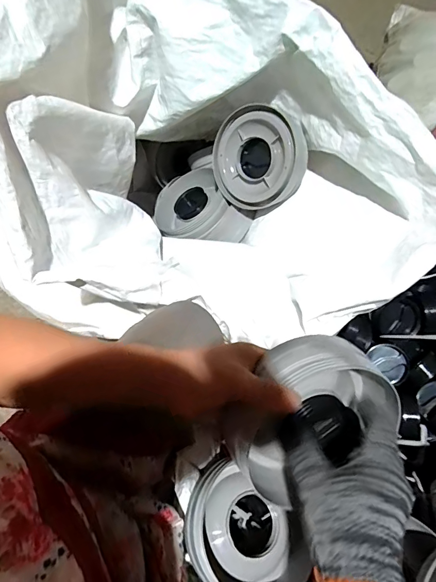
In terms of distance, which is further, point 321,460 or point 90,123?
point 90,123

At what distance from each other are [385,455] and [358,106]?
0.43 meters

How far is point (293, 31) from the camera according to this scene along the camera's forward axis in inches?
19.82

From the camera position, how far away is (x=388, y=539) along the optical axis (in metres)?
0.26

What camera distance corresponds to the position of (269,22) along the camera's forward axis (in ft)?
1.69

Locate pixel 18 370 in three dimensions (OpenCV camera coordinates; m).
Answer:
(-0.166, 0.066, 0.320)

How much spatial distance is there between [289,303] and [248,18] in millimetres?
406

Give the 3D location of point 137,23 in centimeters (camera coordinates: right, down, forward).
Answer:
(-12.0, -40.1, 57.6)

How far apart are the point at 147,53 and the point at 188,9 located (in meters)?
0.09

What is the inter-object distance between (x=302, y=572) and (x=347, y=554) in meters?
0.26

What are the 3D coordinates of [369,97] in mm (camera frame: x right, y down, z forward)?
(194, -248, 493)

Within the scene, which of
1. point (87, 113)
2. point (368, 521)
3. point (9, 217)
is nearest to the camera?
point (368, 521)

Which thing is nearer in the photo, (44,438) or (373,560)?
(373,560)

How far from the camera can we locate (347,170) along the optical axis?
0.68 meters

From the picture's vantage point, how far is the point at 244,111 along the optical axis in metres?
0.63

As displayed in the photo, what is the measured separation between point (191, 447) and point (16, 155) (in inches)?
17.29

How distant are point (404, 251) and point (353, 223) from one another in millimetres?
109

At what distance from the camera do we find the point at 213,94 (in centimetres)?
60.5

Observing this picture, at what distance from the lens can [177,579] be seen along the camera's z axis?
40.7 cm

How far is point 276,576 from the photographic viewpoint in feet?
1.56

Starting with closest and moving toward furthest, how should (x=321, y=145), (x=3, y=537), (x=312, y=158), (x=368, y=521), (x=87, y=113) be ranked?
(x=3, y=537) < (x=368, y=521) < (x=87, y=113) < (x=321, y=145) < (x=312, y=158)

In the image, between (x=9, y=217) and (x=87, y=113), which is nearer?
(x=9, y=217)

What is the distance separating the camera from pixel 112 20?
60.0 centimetres
